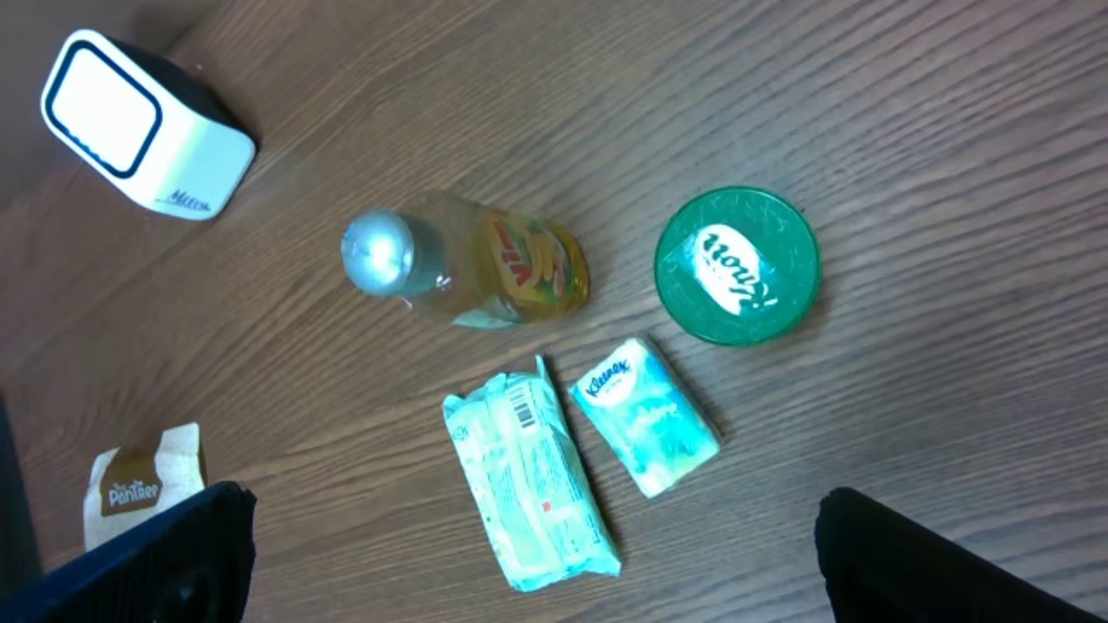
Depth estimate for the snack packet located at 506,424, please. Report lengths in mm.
Roughly 336 mm
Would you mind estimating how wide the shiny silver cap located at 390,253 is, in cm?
Roughly 3.5 cm
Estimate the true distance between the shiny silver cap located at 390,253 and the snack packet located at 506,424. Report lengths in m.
Roughly 0.168 m
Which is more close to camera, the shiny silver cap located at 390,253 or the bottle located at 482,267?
The shiny silver cap
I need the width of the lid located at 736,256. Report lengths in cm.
Roughly 6.3 cm
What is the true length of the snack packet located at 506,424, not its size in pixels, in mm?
Roughly 123 mm
